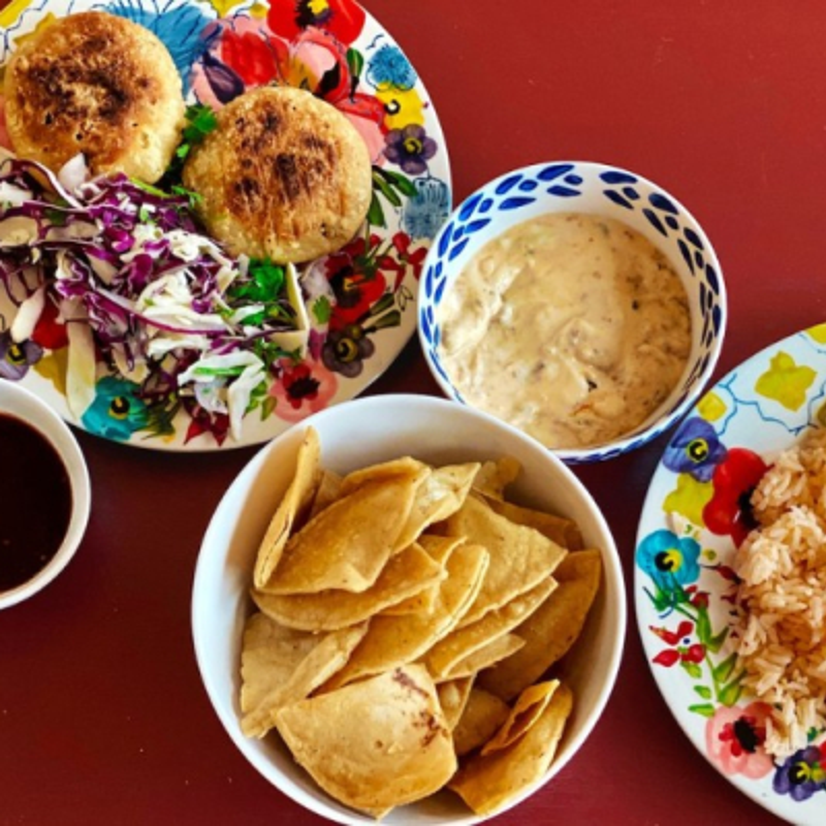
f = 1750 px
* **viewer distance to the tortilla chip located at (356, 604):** 62.3cm.
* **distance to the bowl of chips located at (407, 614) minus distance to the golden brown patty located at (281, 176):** -9.8cm.
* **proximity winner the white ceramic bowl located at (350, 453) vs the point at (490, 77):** The white ceramic bowl located at (350, 453).
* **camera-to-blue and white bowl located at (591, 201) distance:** 72.9cm.
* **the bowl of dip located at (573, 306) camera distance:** 71.8cm.
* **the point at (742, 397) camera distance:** 73.0cm.
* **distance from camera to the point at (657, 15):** 80.8cm.
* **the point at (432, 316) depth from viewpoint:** 70.9cm.
